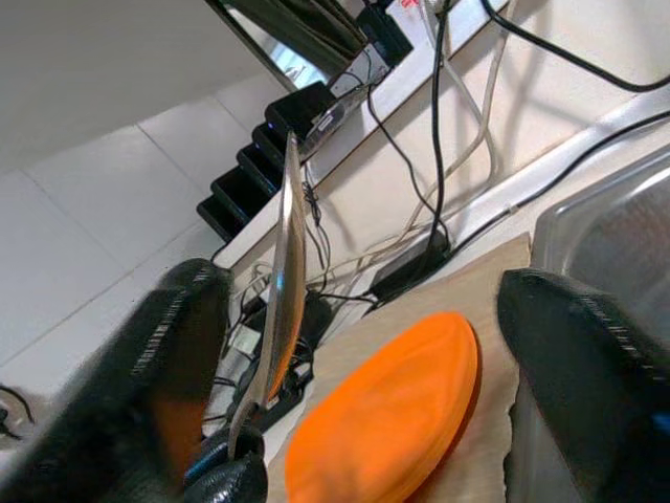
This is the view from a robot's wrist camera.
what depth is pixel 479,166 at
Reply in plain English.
In camera coordinates, pixel 479,166 has a depth of 55.7 centimetres.

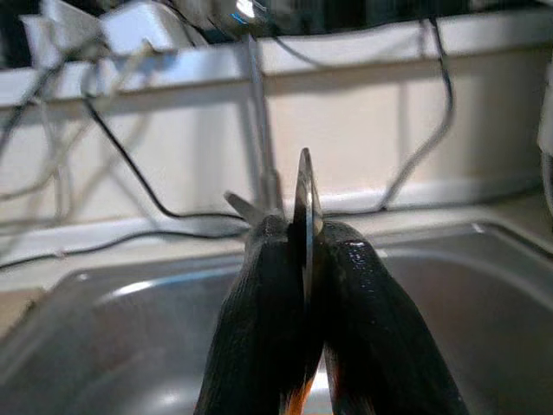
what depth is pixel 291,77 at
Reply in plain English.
In camera coordinates, pixel 291,77 has a depth of 42.6 centimetres.

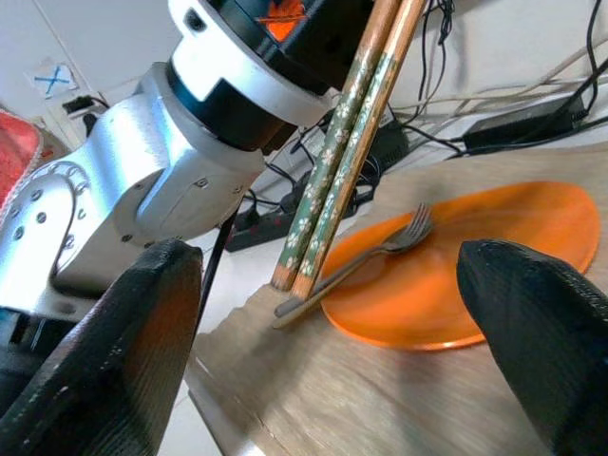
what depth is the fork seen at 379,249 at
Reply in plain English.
In camera coordinates, the fork seen at 379,249 has a depth of 39.0 centimetres.

